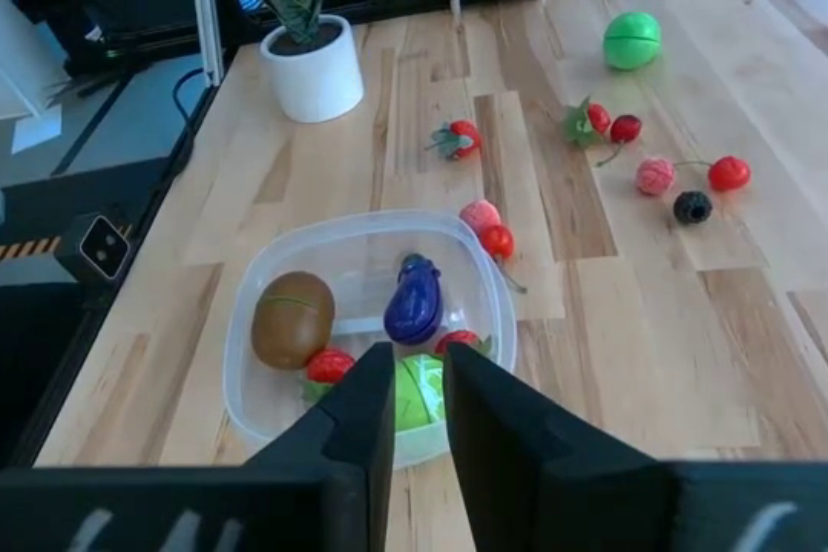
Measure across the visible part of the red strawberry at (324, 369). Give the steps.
Actual span ~ 2.5 cm
Edge pixels: (313, 381), (342, 352)
Apparent span = sqrt((342 - 313)**2 + (381 - 352)**2) = 41 px
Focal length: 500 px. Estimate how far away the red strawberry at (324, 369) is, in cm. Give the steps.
Depth = focal length * actual span / apparent span = 500 * 2.5 / 41 = 30.5 cm
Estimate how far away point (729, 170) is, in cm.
35.5
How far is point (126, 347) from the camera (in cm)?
38.5
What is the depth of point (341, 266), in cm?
37.7
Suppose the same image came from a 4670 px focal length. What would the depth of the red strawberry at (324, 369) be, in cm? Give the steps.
Depth = focal length * actual span / apparent span = 4670 * 2.5 / 41 = 284.8 cm
